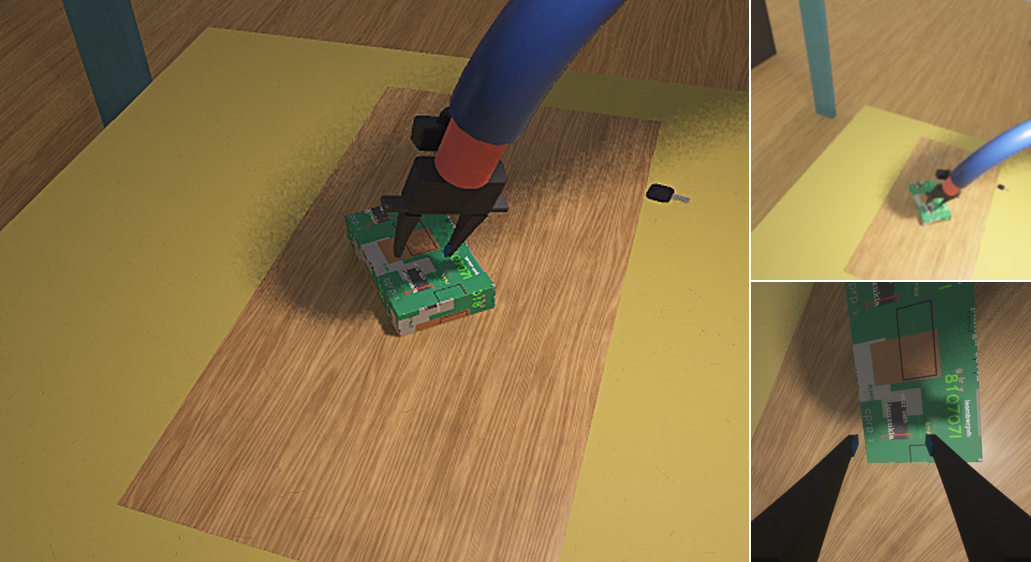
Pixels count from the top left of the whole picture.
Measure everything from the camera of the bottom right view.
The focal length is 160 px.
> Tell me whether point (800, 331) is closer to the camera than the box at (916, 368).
No
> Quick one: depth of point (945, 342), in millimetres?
125
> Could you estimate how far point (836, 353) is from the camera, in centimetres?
18
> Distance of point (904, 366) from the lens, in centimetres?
14
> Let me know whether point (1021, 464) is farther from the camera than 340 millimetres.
No
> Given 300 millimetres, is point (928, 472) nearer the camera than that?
Yes
